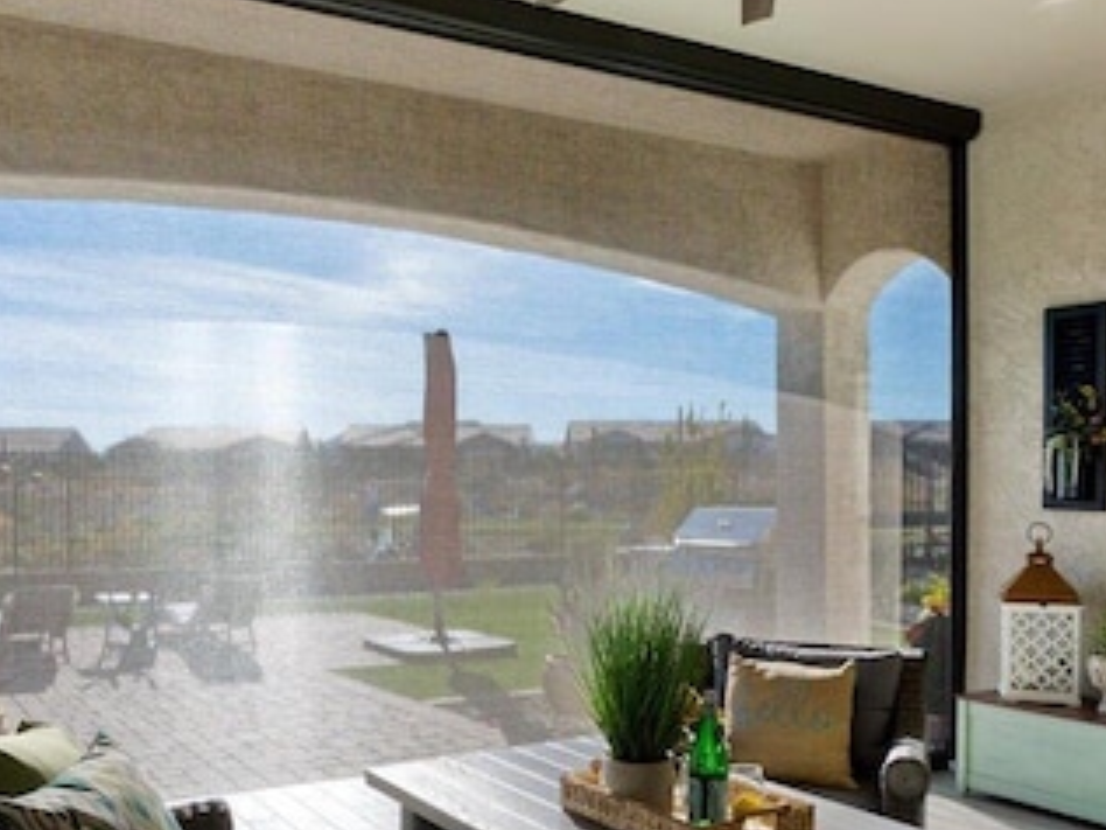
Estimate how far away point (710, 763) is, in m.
2.27
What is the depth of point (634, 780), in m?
2.48
